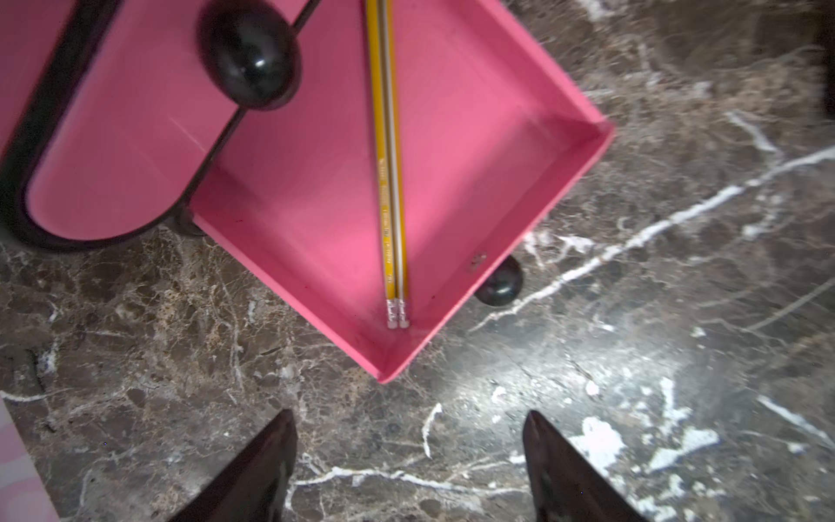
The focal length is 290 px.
Query: How much more forward travel do the fingers need to be level with the yellow pencil located at [387, 258] in mm? A rough figure will do.
Result: About 101 millimetres.
Query: The yellow pencil located at [387, 258] — how much sideways and how much up or down to line up in mm? A rough figure will do.
Result: Left: 13 millimetres and up: 7 millimetres.
